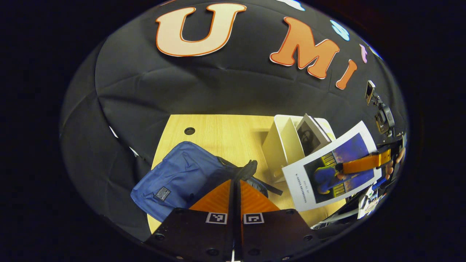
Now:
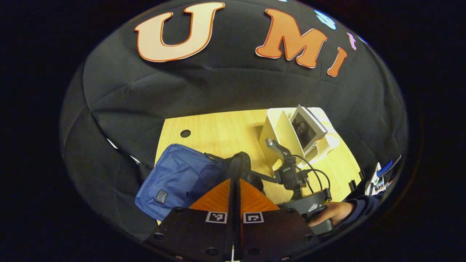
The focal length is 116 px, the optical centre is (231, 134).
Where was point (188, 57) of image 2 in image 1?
[204, 55]
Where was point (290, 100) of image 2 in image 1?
[296, 109]
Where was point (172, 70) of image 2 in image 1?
[186, 66]
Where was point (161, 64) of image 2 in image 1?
[176, 59]
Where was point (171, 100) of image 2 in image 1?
[180, 96]
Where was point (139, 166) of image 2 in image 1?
[136, 159]
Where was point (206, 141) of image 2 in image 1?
[209, 140]
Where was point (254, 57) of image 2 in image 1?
[267, 63]
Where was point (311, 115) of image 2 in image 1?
[317, 125]
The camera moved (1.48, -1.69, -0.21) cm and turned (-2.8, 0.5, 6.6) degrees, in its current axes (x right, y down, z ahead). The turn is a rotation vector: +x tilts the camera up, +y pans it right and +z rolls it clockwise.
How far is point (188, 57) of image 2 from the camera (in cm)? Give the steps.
Same point in image 1: (204, 55)
Lens distortion: too large to triangulate
Estimated depth ≈ 33.2 cm
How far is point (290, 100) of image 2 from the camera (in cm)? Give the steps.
Same point in image 1: (296, 109)
Lens distortion: too large to triangulate
Estimated depth ≈ 67.8 cm
